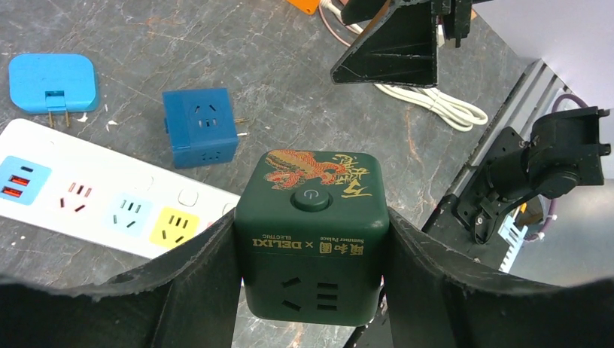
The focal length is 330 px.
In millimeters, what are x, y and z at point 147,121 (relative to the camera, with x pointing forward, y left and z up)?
(340, 165, 54)

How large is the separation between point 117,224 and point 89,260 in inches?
1.86

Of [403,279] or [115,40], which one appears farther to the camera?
[115,40]

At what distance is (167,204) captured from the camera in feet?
0.971

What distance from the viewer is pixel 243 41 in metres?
0.404

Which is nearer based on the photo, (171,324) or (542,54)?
(171,324)

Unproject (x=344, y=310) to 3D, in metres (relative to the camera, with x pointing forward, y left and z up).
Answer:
(0.132, -0.015, -0.056)

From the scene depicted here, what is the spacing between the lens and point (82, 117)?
0.322 m

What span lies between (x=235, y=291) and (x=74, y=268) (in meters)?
0.241

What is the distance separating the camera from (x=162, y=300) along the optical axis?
6.8 cm

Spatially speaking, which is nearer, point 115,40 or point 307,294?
point 307,294

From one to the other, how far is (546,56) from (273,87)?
54.1cm

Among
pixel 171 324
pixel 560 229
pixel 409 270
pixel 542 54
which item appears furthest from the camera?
pixel 542 54

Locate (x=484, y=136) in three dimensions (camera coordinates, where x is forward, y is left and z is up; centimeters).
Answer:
(50.2, -28.1, 5.9)

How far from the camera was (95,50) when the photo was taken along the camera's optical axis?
34.4 centimetres

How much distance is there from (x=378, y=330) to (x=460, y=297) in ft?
1.077

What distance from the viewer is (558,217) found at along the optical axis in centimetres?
49.5

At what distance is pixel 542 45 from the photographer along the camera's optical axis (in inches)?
22.96

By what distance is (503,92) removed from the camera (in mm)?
539

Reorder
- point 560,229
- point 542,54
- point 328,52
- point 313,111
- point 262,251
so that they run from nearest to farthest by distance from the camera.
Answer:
point 262,251 → point 313,111 → point 328,52 → point 560,229 → point 542,54

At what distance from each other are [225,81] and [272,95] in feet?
0.184

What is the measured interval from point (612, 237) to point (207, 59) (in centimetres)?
68.2

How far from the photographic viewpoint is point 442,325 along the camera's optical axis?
0.242ft
